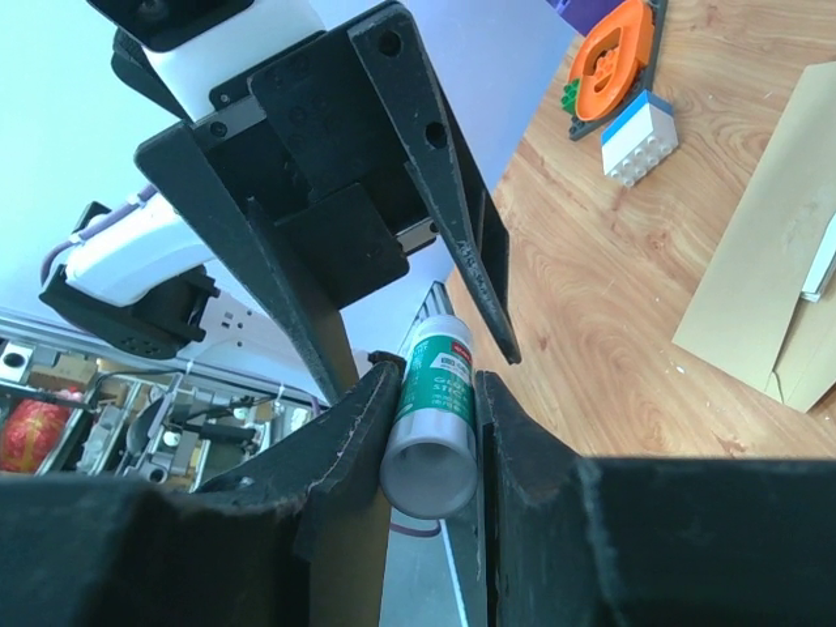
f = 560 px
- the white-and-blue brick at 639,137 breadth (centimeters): 9
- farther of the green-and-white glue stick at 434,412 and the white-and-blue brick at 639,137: white-and-blue brick
